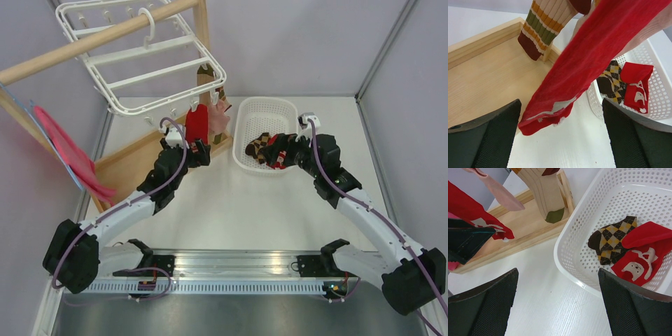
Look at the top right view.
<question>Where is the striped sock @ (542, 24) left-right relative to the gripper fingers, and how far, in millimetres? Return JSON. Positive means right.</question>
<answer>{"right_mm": -35}</answer>
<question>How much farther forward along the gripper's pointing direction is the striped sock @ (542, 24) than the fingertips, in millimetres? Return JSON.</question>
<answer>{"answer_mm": 172}</answer>
